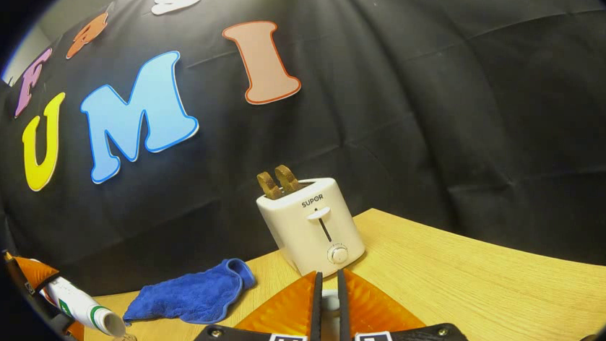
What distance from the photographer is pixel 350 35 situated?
1.870 feet

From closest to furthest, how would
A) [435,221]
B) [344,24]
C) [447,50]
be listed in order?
[447,50], [435,221], [344,24]

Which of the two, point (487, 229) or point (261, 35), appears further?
point (261, 35)

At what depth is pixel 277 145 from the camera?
590 mm

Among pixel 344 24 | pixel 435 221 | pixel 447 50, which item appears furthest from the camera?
pixel 344 24

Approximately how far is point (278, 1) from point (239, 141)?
24.54 inches

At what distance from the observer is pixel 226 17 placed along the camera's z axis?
0.560 metres

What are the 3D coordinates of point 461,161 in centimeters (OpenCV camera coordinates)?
(33.5, -2.3, 40.5)

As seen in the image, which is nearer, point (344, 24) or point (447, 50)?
point (447, 50)

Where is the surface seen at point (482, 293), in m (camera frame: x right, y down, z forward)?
(0.182, 0.145, 0.149)

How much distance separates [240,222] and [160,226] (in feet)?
0.688

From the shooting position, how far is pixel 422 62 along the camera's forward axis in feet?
1.372

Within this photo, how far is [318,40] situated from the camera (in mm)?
633

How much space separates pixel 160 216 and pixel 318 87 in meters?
0.583

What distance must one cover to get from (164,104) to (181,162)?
0.590 ft

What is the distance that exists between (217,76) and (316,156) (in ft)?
1.214

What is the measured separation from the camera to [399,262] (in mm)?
293

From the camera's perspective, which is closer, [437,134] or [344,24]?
[437,134]

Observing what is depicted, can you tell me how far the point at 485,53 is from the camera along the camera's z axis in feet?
0.948

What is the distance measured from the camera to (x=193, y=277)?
0.422 meters

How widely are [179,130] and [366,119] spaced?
1.604 feet

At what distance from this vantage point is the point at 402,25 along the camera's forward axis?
42.4 centimetres

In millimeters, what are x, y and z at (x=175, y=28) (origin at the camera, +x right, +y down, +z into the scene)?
(-410, -501, 506)
